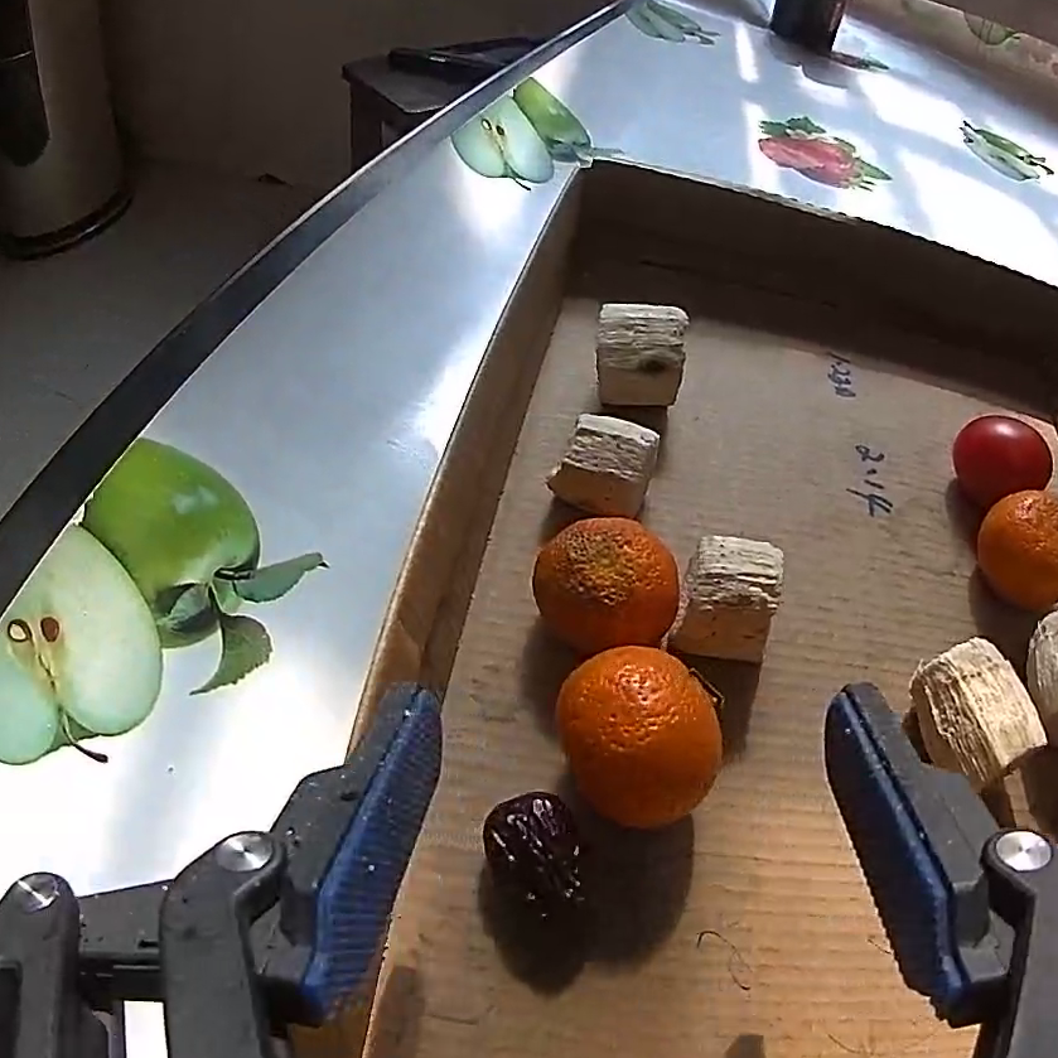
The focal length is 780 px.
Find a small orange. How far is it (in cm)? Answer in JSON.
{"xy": [634, 715], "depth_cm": 13.1}
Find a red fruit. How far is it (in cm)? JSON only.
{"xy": [999, 454], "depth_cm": 21.2}
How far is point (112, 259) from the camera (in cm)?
136.8
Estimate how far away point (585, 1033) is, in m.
0.121
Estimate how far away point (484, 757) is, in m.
0.155
